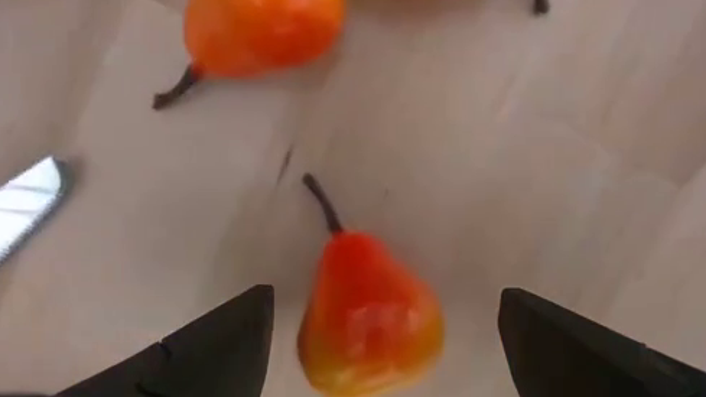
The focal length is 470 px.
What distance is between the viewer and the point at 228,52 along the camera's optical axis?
0.086 metres

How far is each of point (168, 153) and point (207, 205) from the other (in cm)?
1.5

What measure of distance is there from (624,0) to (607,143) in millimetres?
31

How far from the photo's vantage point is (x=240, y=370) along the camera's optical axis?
76mm

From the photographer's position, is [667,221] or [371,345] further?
[667,221]

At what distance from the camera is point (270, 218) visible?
0.110 metres

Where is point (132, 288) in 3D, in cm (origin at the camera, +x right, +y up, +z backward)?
(-5.3, -2.2, -11.1)

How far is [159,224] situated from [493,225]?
0.079 m

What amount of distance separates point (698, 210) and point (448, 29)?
0.074m

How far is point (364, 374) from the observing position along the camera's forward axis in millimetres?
86

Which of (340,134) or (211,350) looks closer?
(211,350)

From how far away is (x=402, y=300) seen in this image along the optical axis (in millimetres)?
91

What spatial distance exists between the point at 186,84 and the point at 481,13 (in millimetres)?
67

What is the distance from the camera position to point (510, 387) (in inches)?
4.59

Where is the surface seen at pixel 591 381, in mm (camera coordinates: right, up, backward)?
(39, -30, -75)

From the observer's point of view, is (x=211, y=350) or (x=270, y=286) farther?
(x=270, y=286)

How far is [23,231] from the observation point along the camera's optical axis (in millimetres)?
107

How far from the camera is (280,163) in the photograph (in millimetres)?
108

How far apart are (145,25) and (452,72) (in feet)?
0.226

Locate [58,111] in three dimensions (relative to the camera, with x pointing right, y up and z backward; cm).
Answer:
(-6.7, 1.9, -10.6)

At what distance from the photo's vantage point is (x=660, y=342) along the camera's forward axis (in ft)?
0.381
